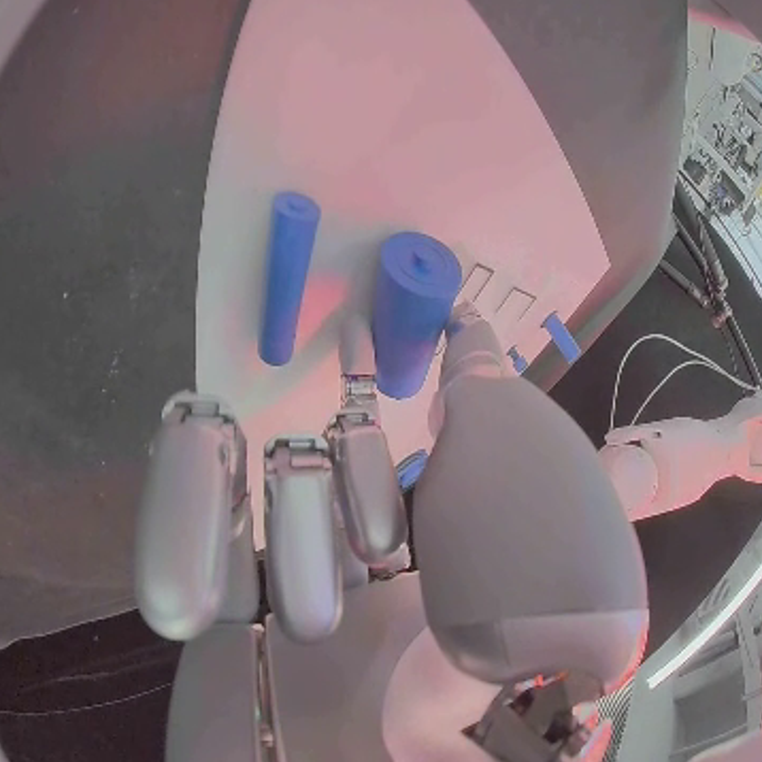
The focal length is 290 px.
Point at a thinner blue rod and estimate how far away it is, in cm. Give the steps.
Position in the image: (288, 275)
Edges: (266, 362), (299, 195)
Size in the image = √((299 - 266)² + (362 - 195)²) = 170 px
Actual size ≈ 4.9 cm
Distance = focal length · actual size / size in the image = 290 · 4.9 / 170 = 8.4 cm
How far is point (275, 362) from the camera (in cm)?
10.0
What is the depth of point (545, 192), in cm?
13.6
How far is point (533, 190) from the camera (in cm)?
13.0
